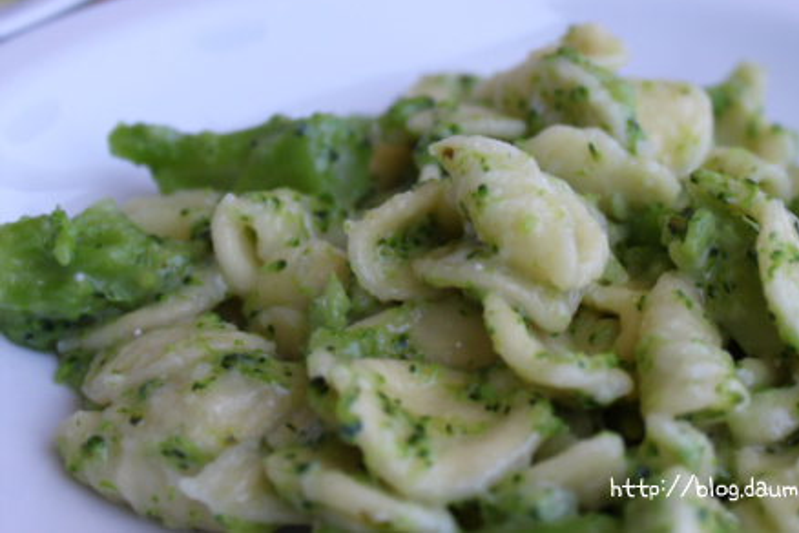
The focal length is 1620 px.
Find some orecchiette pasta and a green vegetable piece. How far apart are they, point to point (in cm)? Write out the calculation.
Orecchiette pasta: pixel (524, 212), depth ≈ 21.0 cm
Green vegetable piece: pixel (258, 156), depth ≈ 24.3 cm
Offset across the image ≈ 4.1 cm
Depth offset = 24.3 - 21.0 = 3.3 cm
Total distance = √(offset across the image² + depth offset²) = √(4.1² + 3.3²) = 5.3 cm
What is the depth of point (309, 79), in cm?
27.8
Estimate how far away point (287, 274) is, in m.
0.22
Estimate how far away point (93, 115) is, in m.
0.25
